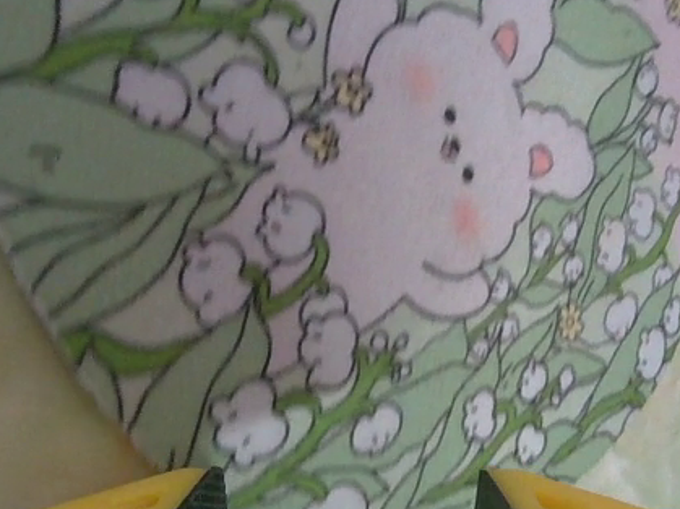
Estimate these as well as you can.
Prompt: What is the distance between the camera and the floral bear coaster at pixel (x=374, y=164)? Roughly is fine. Spell it out.
Response: Eleven centimetres

Prompt: Measure the straight-line distance from the floral bear coaster at pixel (x=374, y=164) to the spot at (x=586, y=169). Roughly is fine. Spell it out.
Response: Six centimetres

Prompt: Guess how far the spot at (x=581, y=243) is from the lens. Roughly is fine. Spell it out.
Response: Fourteen centimetres

Prompt: The spot at (x=615, y=404) is how far from the camera? Roughly is fine. Spell it out.
Response: Fifteen centimetres

Prompt: How much distance separates the camera from the spot at (x=180, y=347)? Roughly is fine. Spell it out.
Response: Nine centimetres

Prompt: what's the real distance the spot at (x=375, y=59) to the spot at (x=528, y=52)
Roughly is fine. Spell it out.
Response: Four centimetres

